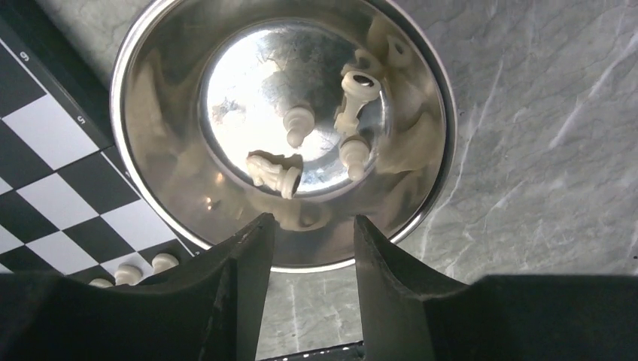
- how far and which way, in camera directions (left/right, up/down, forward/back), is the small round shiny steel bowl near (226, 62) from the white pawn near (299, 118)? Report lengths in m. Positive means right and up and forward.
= -0.03, 0.02, -0.01
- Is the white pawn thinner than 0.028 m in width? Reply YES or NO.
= YES
